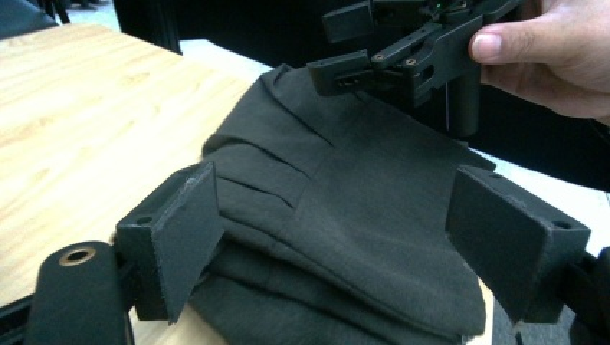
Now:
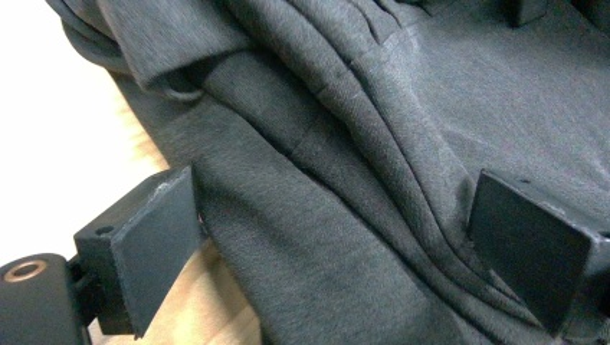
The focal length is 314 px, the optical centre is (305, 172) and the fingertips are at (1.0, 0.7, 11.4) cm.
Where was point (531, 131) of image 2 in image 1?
[408, 215]
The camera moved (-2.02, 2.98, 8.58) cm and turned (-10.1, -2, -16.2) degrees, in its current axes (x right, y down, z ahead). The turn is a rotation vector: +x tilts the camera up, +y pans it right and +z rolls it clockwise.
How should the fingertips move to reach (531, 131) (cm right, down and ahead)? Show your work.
Match in image 1: (408, 215)
Lens distortion: small
With the camera's turn undone = (408, 215) rotated by (10.1, 2, 16.2) degrees = (410, 189)
Shift in x = 410 - 531 = -121 px
Pixels from centre = 410 - 305 = 105 px
Depth = (focal length * move right - pixels from centre * move ahead) / shift = (314 * (-2.02) - 105 * 8.58) / (-121) = (-634.28 - 900.9) / (-121) = -1535.18 / (-121) = 12.7 cm
Right of the camera: about 9.3 cm
Down from the camera: about -1.7 cm
Offset = (right, down, depth) - fingertips = (9.3, -1.7, 12.7) - (1.0, 0.7, 11.4) = (8.3, -2.4, 1.3) cm
Would the fingertips close on that exact spot? no
